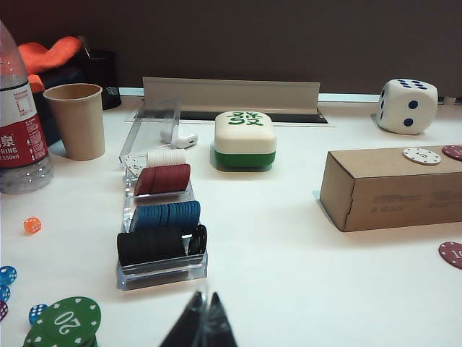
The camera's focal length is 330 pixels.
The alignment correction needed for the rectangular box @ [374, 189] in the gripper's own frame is 14.5 cm right and 9.5 cm down.
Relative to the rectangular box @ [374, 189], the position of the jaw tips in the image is lower.
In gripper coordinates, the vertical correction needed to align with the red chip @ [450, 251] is 14.8 cm down.
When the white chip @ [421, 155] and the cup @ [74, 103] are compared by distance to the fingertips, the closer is the white chip.
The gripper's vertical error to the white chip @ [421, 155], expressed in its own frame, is 7.8 cm down.
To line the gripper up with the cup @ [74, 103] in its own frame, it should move 20.2 cm left and 4.5 cm down.
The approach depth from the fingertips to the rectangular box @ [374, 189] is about 21.9 cm.
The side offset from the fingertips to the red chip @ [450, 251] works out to 22.1 cm right.
